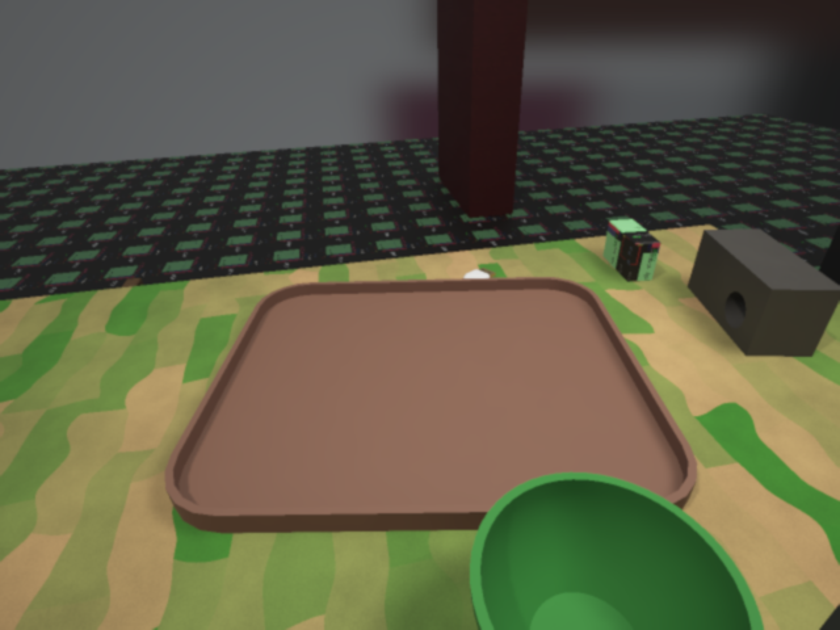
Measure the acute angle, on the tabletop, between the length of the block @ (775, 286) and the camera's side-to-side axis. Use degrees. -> 87 degrees
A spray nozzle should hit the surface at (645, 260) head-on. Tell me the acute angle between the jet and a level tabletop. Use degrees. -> 0 degrees
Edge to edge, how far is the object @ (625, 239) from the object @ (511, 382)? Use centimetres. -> 5.1 cm
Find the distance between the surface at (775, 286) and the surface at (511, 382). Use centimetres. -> 16.8 cm
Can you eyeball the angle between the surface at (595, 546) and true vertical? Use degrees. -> 30 degrees
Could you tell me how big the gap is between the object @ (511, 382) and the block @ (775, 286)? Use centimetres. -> 7.9 cm
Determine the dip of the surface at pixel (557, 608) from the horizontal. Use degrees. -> 0 degrees
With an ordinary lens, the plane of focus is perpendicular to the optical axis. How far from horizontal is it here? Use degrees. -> 58 degrees
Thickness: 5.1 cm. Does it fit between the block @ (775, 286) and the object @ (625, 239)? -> Nope
